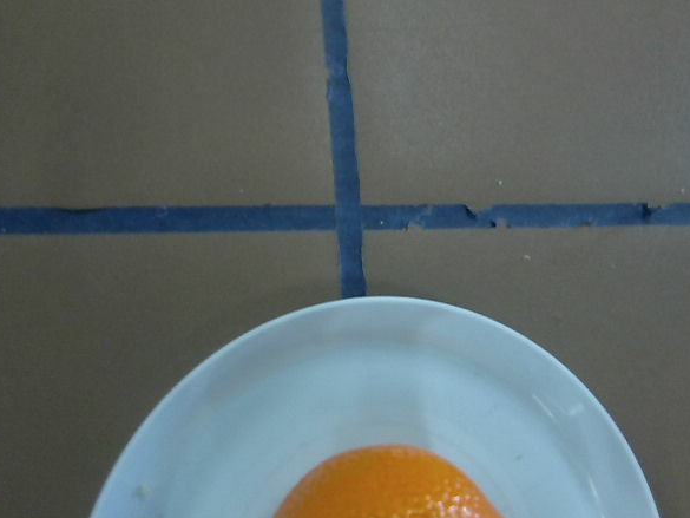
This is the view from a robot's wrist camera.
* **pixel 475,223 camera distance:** 8 in
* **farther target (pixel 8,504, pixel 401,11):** pixel 401,11
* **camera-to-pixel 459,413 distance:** 8 in
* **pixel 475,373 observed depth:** 8 in
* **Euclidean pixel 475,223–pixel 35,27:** 7 in
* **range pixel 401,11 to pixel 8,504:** 9 in
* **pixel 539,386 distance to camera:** 8 in
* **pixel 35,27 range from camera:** 8 in
